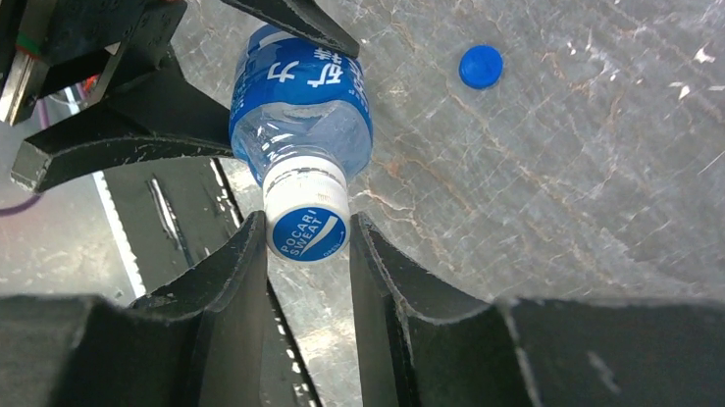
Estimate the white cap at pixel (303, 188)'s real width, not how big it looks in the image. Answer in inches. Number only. 1.1
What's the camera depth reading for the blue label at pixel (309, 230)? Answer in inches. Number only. 5.4
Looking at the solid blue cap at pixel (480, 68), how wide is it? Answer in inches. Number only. 1.2
